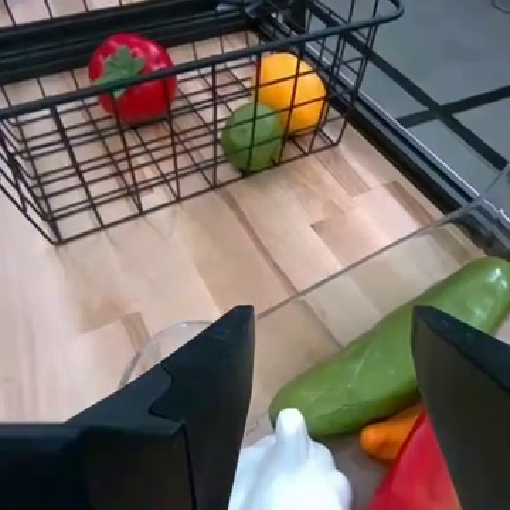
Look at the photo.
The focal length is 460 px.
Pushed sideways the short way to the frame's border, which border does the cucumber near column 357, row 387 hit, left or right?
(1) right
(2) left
(1)
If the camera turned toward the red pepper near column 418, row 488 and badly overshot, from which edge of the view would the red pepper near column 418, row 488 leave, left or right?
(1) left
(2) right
(1)
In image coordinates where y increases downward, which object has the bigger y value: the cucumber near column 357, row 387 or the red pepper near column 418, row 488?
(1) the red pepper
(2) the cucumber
(1)
